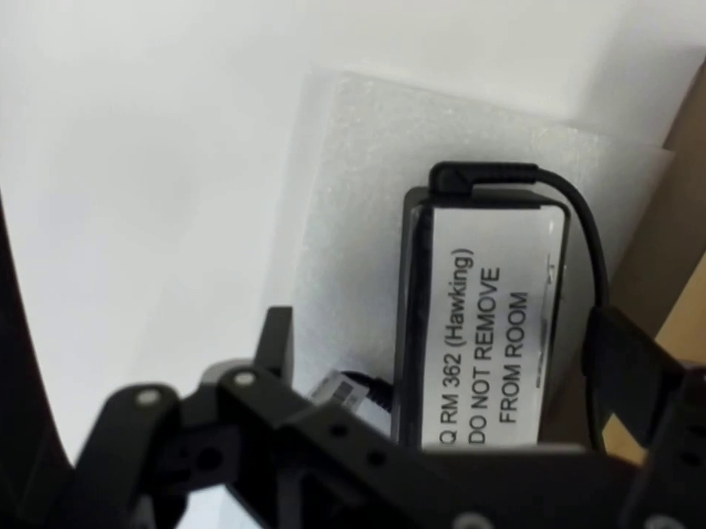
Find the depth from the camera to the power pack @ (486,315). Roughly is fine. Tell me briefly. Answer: The power pack @ (486,315) sits about 183 millimetres away.
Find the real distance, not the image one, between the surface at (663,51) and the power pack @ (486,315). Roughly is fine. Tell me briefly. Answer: I get 107 millimetres.
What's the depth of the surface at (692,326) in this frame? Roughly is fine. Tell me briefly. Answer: About 228 millimetres from the camera.
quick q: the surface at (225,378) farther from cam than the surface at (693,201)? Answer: no
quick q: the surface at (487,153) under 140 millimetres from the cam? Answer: no
